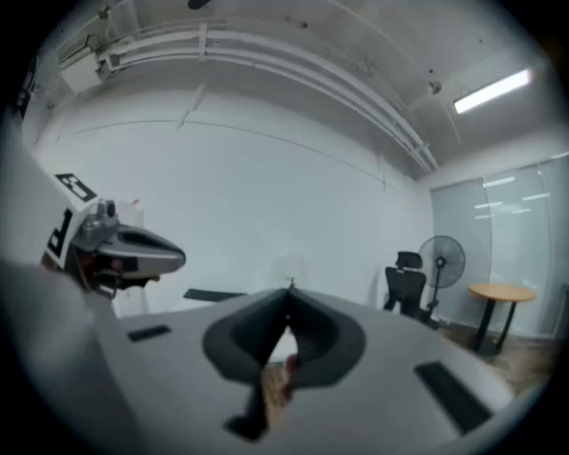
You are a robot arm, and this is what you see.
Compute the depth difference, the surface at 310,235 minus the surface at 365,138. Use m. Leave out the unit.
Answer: -0.5
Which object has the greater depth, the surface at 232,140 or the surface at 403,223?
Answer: surface at 403,223
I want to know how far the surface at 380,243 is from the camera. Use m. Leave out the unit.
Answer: 1.5
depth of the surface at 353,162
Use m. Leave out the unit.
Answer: 1.5
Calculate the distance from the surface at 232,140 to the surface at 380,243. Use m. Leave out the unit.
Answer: 2.0
